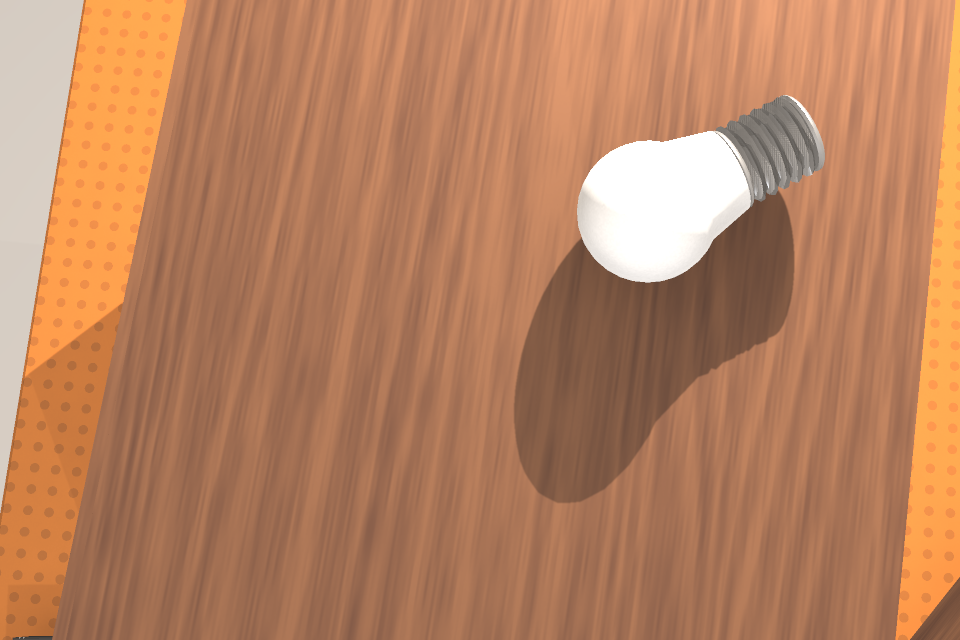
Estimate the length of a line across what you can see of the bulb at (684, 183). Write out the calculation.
Real size ≈ 7.6 cm
Edge pixels: (591, 254), (795, 99)
Size in pixels = √((795 - 591)² + (254 - 99)²) = 256 px
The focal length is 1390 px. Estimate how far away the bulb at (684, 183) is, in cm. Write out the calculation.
Distance = focal length × real size / size in pixels = 1390 × 7.6 / 256 = 41.3 cm
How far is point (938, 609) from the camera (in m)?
0.705
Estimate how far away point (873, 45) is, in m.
0.445
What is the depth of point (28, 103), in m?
1.495
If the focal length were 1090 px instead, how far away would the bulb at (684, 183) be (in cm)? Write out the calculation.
Distance = focal length × real size / size in pixels = 1090 × 7.6 / 256 = 32.4 cm
